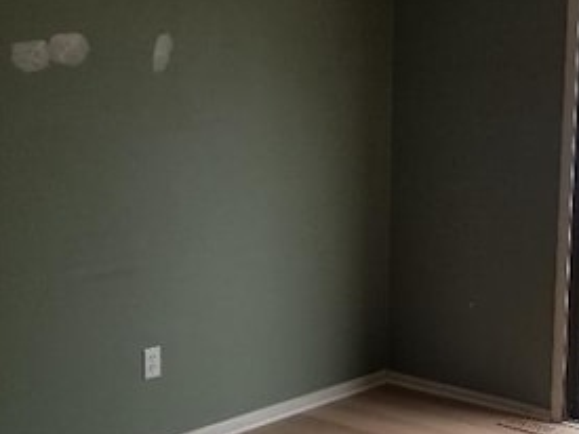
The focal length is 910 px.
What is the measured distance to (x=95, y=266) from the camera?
11.0 feet

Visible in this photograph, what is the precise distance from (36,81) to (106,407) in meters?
1.18

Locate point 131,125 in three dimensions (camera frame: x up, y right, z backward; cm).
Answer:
(33, -55, -336)

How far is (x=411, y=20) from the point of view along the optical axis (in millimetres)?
4142

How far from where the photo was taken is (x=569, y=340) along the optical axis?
378 centimetres

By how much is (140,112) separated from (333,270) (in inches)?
48.0

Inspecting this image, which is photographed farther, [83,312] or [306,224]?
[306,224]

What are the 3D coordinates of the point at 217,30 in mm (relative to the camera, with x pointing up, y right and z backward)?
(715, -269, -3550)

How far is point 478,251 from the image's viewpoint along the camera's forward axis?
402 cm

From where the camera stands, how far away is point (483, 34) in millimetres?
3878

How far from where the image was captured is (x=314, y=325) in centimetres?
409

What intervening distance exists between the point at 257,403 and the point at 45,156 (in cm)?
140

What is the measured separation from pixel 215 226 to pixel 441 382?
53.7 inches

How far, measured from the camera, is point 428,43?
4.08 metres

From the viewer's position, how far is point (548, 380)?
385cm

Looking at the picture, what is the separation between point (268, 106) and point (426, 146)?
2.69 ft

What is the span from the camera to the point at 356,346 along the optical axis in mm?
4300

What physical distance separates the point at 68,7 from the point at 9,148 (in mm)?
506

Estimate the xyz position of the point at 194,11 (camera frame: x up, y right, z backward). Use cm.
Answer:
(77, -35, -347)

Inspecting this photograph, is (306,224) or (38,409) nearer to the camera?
(38,409)

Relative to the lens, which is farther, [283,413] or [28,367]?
[283,413]
